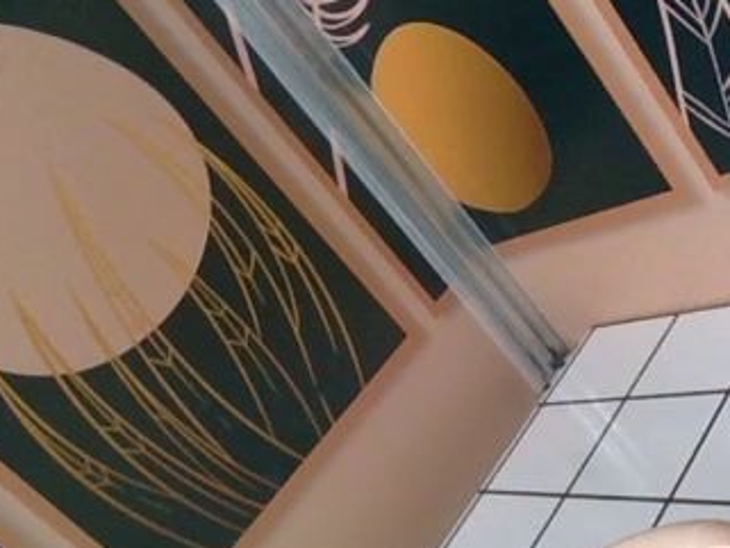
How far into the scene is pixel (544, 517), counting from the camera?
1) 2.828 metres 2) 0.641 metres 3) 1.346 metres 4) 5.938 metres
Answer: 2
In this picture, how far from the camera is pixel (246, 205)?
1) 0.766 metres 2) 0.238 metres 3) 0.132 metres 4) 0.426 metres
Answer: 1
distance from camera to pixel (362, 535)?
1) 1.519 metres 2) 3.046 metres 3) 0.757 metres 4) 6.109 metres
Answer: 3
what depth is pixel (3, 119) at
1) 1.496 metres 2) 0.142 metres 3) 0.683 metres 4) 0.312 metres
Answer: 3
